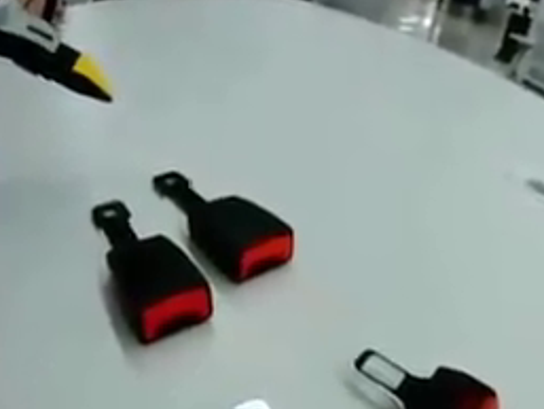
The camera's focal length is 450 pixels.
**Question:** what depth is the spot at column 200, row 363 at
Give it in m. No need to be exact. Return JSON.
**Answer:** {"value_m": 0.25}

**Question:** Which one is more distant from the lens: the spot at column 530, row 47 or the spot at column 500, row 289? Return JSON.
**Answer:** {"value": "spot at column 530, row 47"}

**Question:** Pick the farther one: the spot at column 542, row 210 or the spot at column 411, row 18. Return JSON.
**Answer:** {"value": "spot at column 411, row 18"}

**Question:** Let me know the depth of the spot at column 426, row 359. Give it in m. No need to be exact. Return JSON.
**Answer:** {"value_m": 0.27}

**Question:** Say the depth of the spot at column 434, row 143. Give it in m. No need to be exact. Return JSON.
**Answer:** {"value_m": 0.58}

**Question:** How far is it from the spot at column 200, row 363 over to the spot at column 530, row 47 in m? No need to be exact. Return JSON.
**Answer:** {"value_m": 3.42}

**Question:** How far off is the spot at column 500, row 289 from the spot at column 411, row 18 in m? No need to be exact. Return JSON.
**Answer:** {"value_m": 5.30}

